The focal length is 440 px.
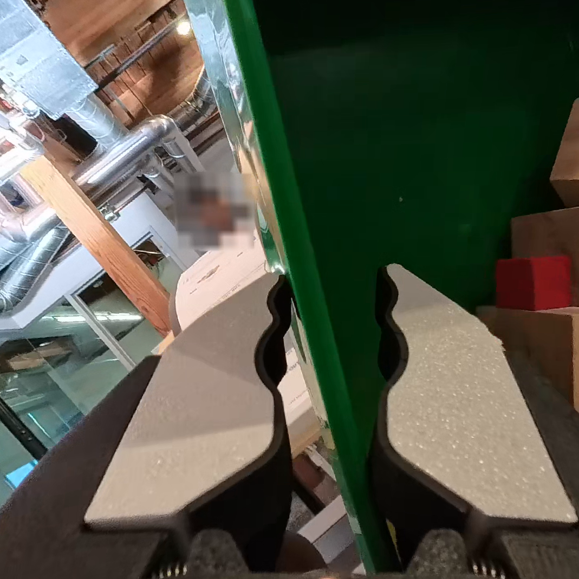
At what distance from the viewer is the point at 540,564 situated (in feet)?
0.17

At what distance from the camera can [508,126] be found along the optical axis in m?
0.19

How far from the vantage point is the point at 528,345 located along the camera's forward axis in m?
0.16

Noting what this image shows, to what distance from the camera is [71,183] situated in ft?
9.48

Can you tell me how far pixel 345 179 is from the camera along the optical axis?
0.585ft

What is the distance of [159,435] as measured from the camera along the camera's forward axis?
7.6 cm

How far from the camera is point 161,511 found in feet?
0.21

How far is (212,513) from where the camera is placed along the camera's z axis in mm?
65

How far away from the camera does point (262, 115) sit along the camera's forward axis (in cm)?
9.2
